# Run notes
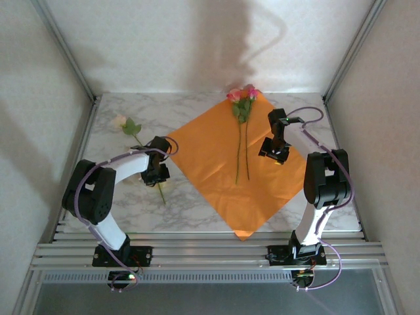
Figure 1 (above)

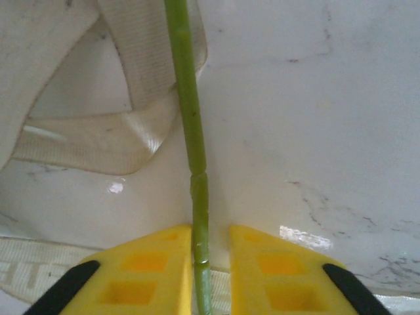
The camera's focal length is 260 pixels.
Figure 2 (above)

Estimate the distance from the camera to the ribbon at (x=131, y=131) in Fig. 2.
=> 7.8 cm
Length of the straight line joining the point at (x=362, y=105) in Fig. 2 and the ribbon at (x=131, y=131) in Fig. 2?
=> 6.9 cm
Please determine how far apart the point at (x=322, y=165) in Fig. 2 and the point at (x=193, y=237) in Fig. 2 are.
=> 4.9 cm
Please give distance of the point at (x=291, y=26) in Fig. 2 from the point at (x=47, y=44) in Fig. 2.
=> 6.6 cm
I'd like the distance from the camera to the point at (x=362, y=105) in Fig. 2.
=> 7.5 cm
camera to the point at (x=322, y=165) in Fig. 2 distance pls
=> 8.2 cm
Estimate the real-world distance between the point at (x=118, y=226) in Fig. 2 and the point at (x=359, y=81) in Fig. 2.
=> 9.0 cm
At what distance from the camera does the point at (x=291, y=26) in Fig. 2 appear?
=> 6.8 cm
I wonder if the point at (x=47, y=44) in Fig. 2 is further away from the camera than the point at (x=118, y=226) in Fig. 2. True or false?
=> false
